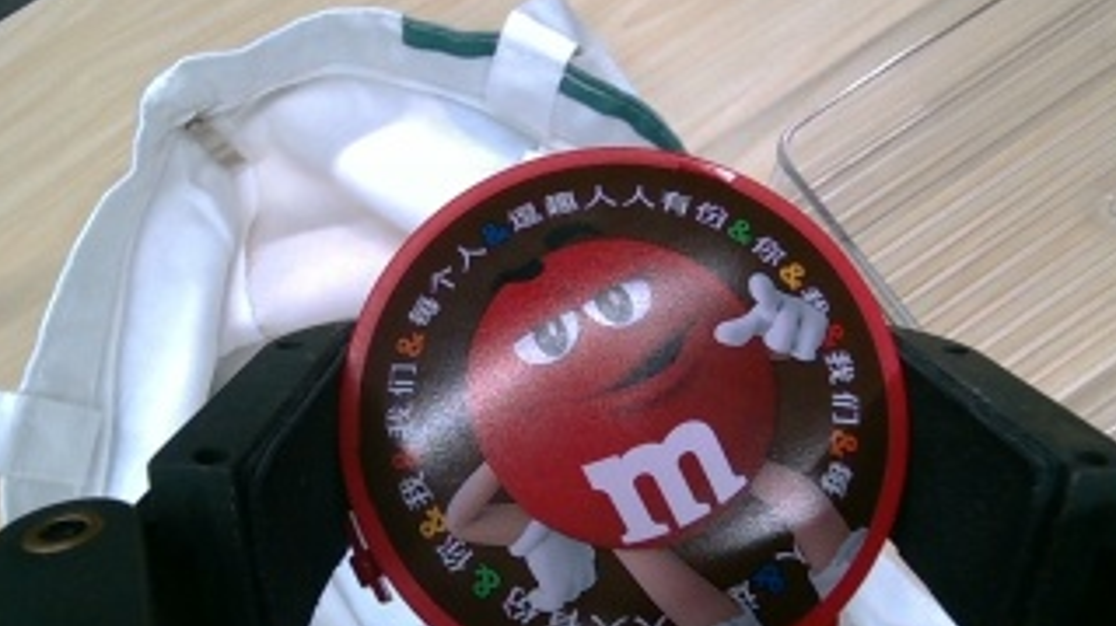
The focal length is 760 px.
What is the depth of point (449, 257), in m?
0.091
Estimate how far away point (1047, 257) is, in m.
0.296
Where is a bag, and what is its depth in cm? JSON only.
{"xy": [257, 232], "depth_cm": 29.5}
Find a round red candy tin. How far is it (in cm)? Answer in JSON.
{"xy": [624, 428], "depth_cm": 8.6}
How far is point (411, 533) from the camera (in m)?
0.084
